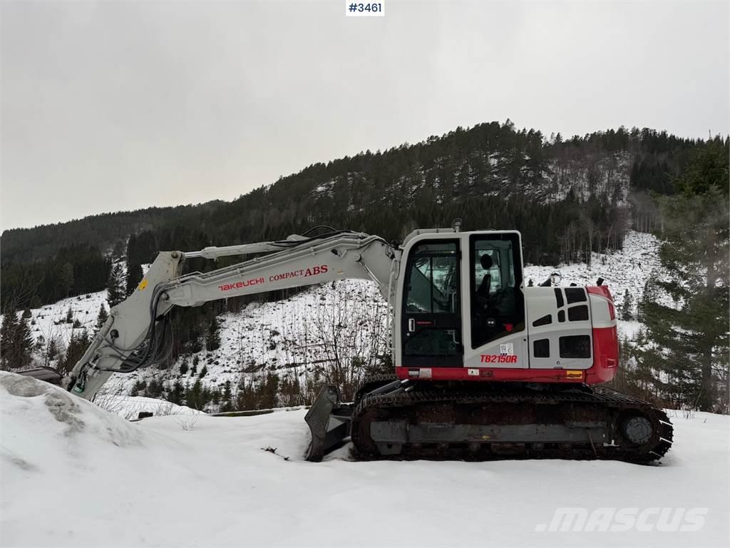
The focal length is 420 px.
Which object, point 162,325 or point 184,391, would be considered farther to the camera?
point 184,391

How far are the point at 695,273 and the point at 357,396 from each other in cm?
1447

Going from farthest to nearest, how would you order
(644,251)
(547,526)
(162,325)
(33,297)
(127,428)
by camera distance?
(644,251) → (33,297) → (162,325) → (127,428) → (547,526)

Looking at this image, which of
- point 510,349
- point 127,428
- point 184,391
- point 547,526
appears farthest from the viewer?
point 184,391

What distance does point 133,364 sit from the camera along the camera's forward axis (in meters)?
6.40

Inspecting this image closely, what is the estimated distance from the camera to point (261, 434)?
6332 mm

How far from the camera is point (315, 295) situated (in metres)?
26.7

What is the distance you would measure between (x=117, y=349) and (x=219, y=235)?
215ft

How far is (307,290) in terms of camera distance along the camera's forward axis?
30578mm

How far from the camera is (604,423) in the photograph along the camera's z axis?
5.42m

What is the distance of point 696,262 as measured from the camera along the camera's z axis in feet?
49.1

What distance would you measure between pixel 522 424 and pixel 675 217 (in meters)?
14.1

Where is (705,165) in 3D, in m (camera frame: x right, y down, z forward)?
(12.13, -3.85, 15.10)

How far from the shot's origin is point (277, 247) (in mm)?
6492

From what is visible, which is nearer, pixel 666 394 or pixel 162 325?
pixel 162 325

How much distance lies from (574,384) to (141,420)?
22.5 ft

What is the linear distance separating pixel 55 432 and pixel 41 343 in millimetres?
10732

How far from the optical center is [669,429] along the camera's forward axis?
5.41 metres

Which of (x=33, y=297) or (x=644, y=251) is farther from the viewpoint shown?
(x=644, y=251)

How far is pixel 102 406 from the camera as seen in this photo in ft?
30.8

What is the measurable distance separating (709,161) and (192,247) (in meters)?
47.6

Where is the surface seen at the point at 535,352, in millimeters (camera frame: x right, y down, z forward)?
(2215, 1026, 5520)

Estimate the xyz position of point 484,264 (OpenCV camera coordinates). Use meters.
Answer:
(1.59, -0.13, 5.64)
